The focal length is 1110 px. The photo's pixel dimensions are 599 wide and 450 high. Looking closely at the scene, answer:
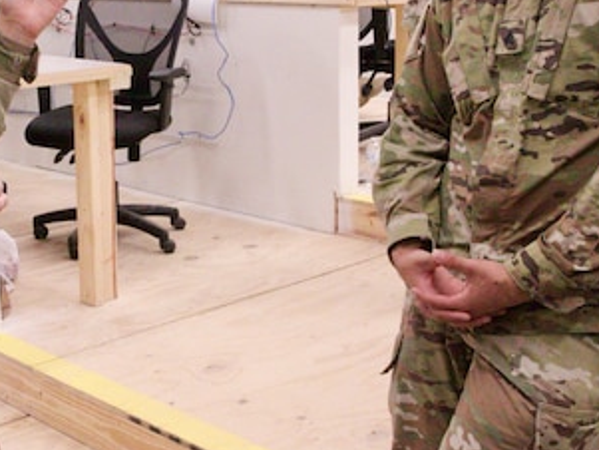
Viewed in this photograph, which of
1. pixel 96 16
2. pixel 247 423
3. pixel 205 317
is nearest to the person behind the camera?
pixel 247 423

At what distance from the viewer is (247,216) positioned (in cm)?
475

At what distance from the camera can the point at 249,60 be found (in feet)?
15.0

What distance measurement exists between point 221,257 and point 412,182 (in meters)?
2.40

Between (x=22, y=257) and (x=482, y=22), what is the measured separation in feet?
9.25

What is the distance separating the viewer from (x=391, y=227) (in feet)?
6.06

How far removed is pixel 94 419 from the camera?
2738 mm

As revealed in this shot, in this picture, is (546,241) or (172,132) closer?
(546,241)

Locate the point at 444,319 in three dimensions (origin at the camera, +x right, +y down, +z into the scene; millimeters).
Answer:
(211, 139, 1715)

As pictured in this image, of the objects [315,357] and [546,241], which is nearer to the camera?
[546,241]

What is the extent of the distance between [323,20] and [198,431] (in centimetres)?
215

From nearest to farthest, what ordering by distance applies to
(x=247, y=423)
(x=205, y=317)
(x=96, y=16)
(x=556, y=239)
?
(x=556, y=239) < (x=247, y=423) < (x=205, y=317) < (x=96, y=16)

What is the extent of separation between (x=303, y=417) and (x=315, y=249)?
147cm

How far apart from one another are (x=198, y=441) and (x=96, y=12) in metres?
2.38

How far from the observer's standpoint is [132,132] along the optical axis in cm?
423

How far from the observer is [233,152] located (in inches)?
187

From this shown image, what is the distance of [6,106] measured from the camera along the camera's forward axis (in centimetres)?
151

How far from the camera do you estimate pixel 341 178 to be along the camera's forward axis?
441 centimetres

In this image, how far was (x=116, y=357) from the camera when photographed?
3232 millimetres

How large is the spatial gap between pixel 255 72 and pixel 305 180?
1.60 ft

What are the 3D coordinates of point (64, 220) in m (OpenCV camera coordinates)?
(-0.96, -0.02, 4.50)

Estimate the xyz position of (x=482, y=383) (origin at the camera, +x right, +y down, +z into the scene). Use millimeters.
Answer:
(261, 228, 1694)
